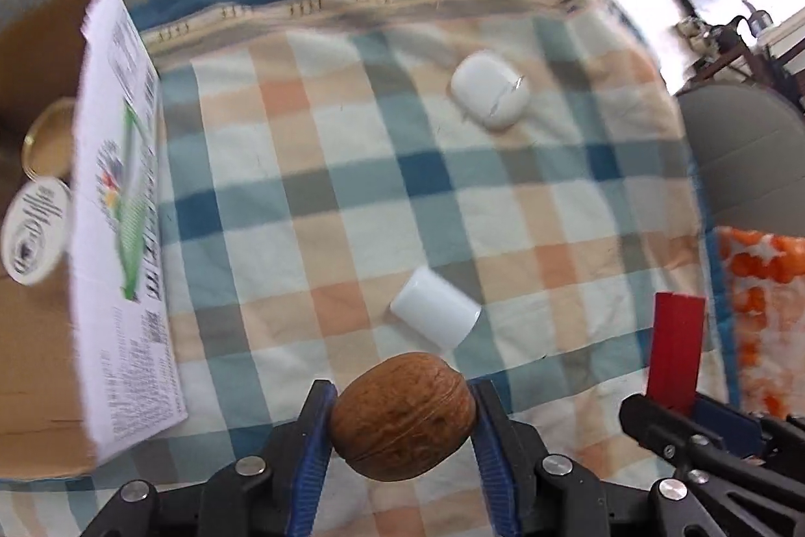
Under the rule 'ignore the white cylinder at (435, 315) unless it is the farther of it and the brown walnut at (404, 426) from the lens', is the white cylinder at (435, 315) ignored?
Answer:
No.
Does reaching the white cylinder at (435, 315) with the camera take a longer move than reaching the brown walnut at (404, 426)?
Answer:
Yes.
